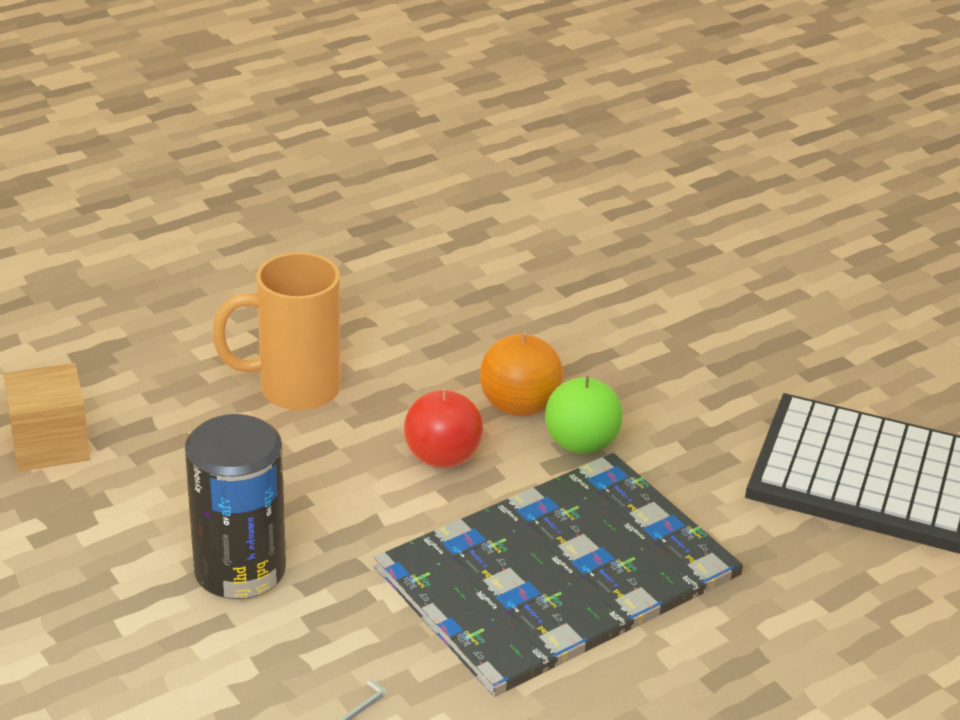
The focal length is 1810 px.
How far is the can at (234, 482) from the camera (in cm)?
129.8
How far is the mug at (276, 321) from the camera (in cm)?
147.0
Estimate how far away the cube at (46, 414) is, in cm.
140.8
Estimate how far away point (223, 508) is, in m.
1.232
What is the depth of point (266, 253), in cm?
164.9
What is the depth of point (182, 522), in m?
1.351
